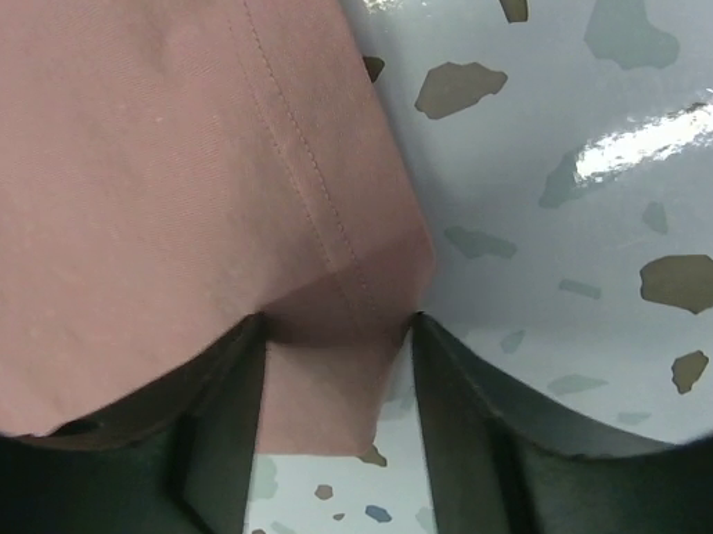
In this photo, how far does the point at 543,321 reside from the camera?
0.148 metres

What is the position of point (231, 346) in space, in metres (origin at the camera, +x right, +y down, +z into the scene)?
(-0.027, 0.017, 0.116)

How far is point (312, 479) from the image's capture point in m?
0.196

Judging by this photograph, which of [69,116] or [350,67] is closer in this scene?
[350,67]

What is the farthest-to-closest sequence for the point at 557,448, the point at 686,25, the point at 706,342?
the point at 706,342, the point at 686,25, the point at 557,448

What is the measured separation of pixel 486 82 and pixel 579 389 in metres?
0.088

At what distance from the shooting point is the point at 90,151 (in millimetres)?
155

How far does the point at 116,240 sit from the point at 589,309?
5.42 inches

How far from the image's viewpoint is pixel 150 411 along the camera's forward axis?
8.1 cm

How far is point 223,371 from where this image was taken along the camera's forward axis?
3.93 inches

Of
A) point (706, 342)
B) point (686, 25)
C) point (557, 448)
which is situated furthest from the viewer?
point (706, 342)

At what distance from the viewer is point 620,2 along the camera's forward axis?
0.113 meters

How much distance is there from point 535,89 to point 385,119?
0.035 metres

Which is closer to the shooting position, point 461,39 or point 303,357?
point 461,39

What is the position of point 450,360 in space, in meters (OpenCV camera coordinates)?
(0.018, 0.018, 0.108)

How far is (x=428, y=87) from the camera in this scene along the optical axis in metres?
0.129

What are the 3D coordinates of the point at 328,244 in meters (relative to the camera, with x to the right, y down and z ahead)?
(-0.007, -0.006, 0.141)

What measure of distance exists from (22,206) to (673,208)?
0.619 feet

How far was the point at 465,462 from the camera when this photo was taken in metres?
0.090

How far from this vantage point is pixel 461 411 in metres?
0.093

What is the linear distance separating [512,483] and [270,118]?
0.101 metres

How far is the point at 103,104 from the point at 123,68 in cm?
1.3

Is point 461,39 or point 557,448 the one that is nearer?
point 557,448
